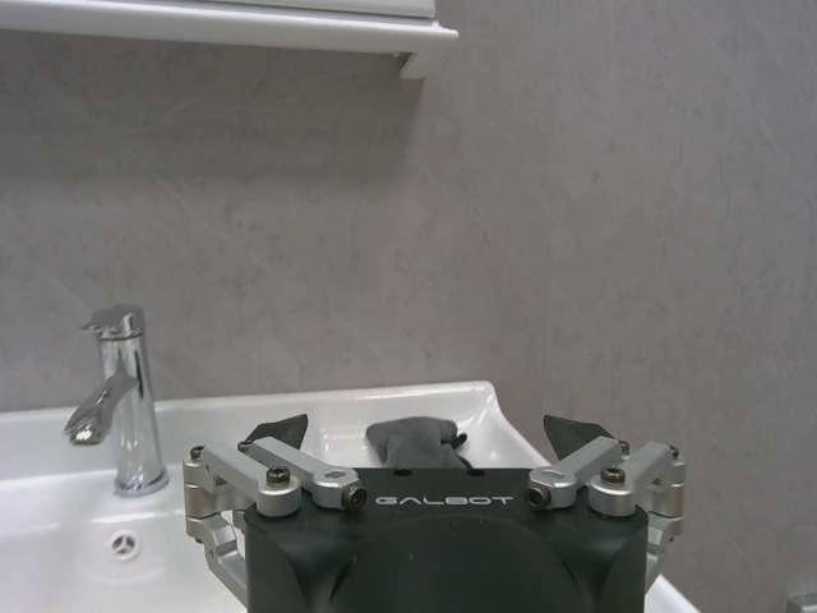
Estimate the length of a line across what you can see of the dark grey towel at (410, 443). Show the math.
True span ≈ 10.3 cm
Opposite edges: (370, 443), (462, 443)
Span in pixels = 462 − 370 = 92 px
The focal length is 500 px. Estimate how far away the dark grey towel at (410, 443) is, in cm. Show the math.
Depth = focal length × true span / span in pixels = 500 × 10.3 / 92 = 56.0 cm
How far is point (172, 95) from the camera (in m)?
0.520
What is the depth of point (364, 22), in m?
0.440
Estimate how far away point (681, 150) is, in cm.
64.6
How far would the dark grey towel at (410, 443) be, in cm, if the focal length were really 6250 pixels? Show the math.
Depth = focal length × true span / span in pixels = 6250 × 10.3 / 92 = 699.7 cm
